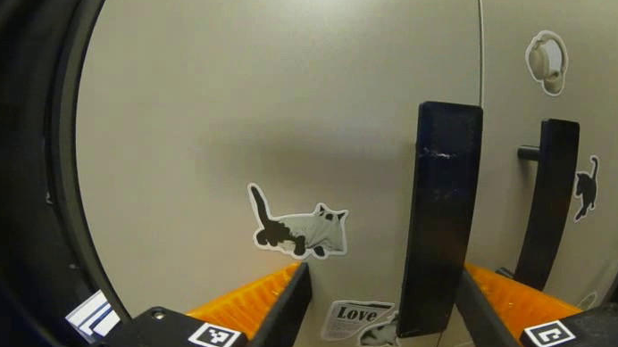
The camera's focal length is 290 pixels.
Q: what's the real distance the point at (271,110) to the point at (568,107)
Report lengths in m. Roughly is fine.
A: 0.19
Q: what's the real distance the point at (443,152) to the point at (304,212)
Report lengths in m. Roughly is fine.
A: 0.08
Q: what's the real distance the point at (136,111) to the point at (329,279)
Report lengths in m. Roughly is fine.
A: 0.15
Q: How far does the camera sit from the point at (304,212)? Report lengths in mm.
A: 145
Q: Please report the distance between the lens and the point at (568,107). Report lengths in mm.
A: 127
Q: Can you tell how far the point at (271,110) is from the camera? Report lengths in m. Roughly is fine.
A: 0.14
